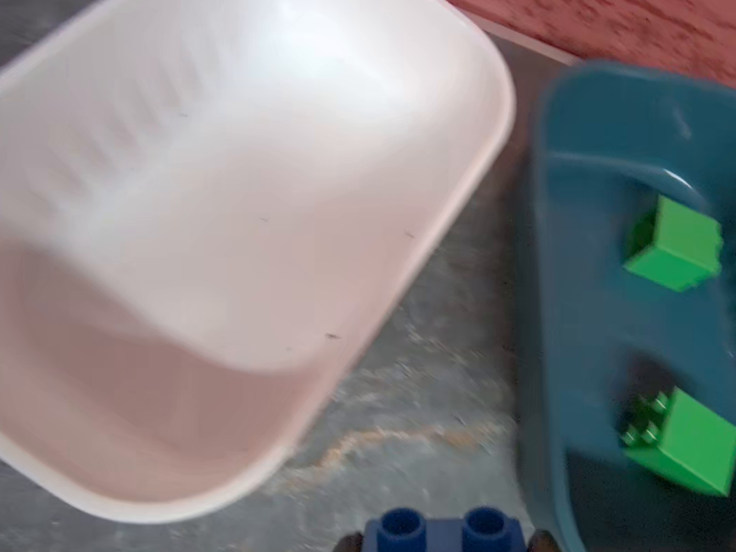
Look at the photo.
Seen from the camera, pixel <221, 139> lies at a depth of 27.1 cm.
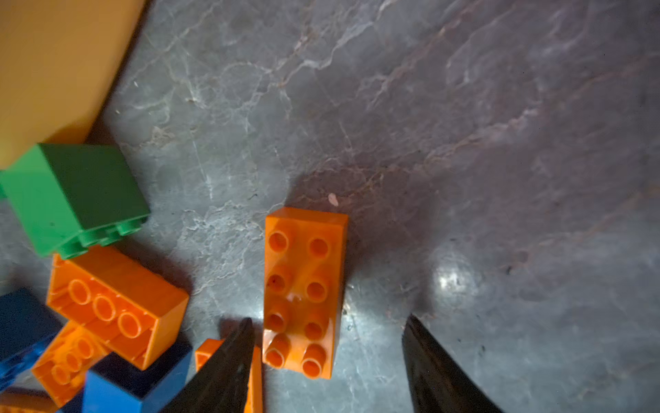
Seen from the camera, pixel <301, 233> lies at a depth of 8.7 cm.
